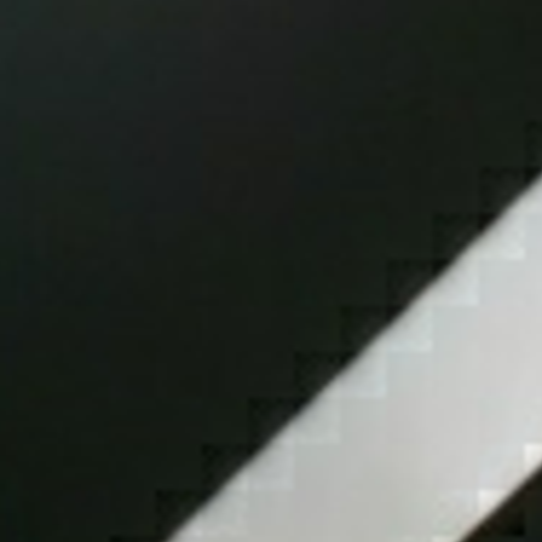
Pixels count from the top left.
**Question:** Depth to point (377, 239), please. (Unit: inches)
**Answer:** 6.4 inches

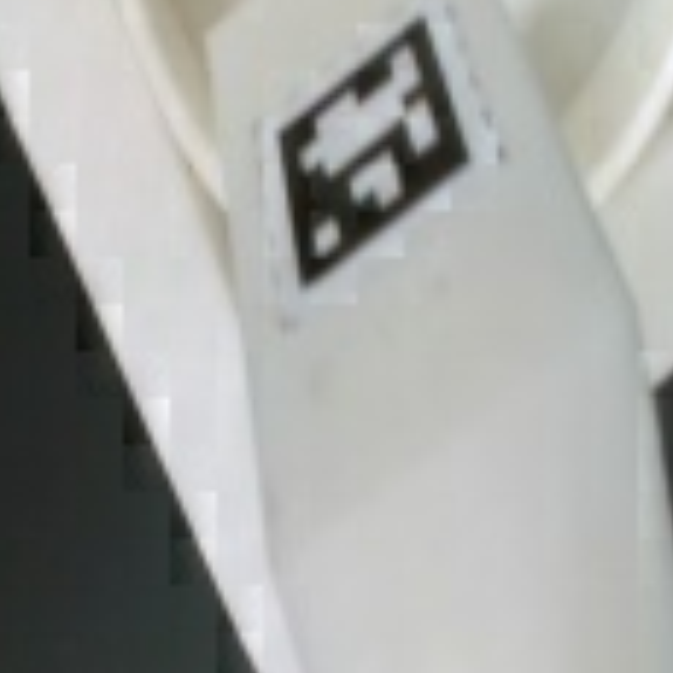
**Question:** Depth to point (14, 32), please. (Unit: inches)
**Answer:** 5.7 inches

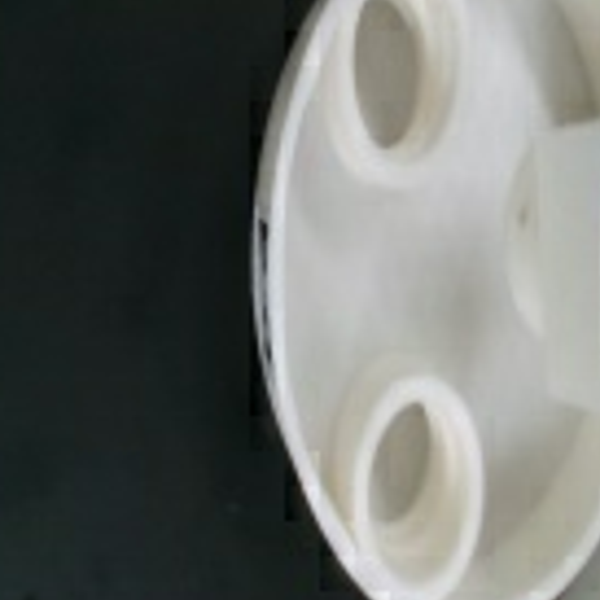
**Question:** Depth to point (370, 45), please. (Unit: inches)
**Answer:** 7.0 inches

